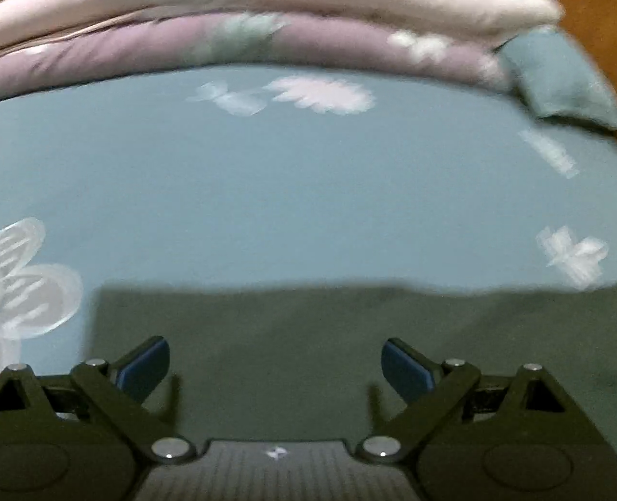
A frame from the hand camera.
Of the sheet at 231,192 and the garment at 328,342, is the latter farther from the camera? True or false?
false
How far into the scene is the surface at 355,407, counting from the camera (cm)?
17.2 cm or so.
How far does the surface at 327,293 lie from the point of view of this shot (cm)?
Somewhere near 21.8 cm.
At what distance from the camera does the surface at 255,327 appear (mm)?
194 mm, roughly.
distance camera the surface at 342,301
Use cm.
About 21.6 cm from the camera.
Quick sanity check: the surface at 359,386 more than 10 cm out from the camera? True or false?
true
